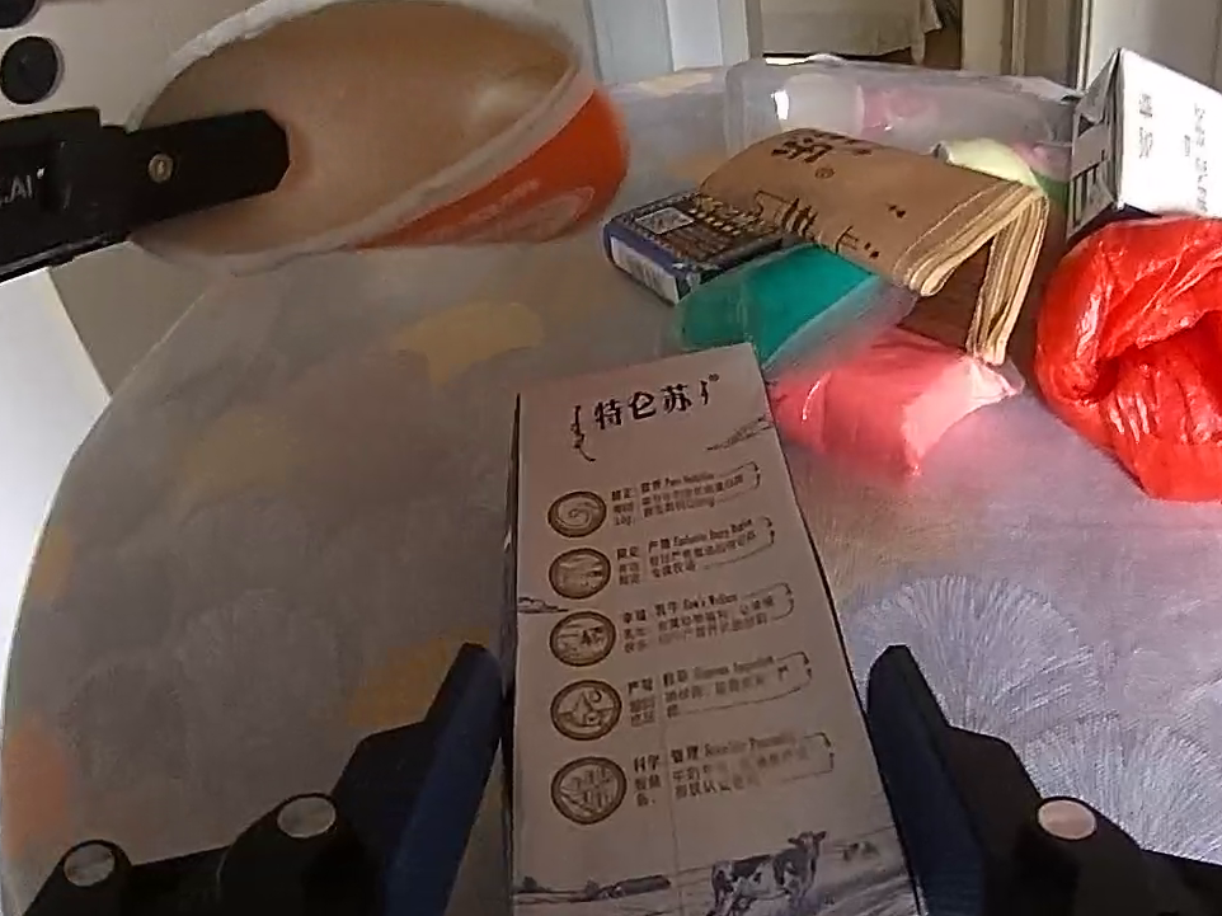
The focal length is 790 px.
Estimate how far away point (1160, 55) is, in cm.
75.9
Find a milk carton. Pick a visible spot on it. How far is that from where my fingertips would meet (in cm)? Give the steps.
Where the fingertips would meet: at (694, 694), depth ≈ 12.9 cm
Milk carton: at (680, 668), depth ≈ 10.8 cm
Forward = object depth − fingertip depth = 10.8 − 12.9 = -2.1 cm
Right of the fingertips ≈ -0.2 cm
Down from the fingertips ≈ -1.0 cm
Straight-line distance = √(forward² + right² + down²) = √((-2.1)² + (-0.2)² + (-1.0)²) = 2.3 cm
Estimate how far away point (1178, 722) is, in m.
0.120
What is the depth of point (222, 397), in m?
0.239
